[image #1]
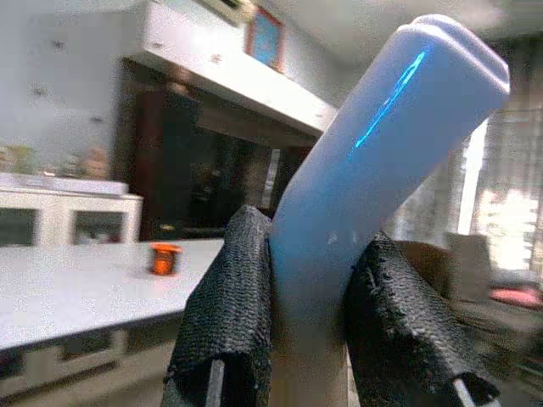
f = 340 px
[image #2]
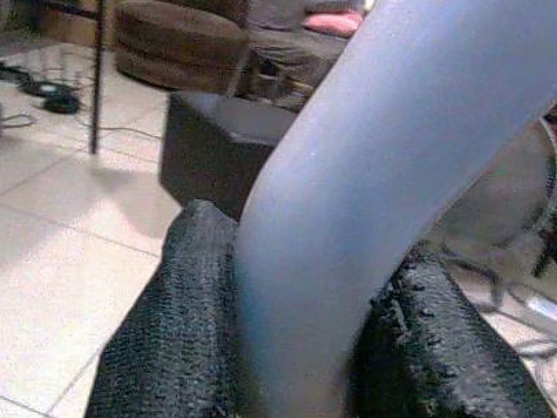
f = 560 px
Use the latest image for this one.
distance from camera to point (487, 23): 6.3 centimetres
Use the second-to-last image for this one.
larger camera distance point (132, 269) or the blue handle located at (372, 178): point (132, 269)
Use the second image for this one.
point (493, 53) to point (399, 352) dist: 3.6 centimetres
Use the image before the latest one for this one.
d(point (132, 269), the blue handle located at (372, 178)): 96.5 centimetres
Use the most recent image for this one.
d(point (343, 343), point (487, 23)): 4.2 centimetres
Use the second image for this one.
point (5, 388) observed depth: 85.7 centimetres
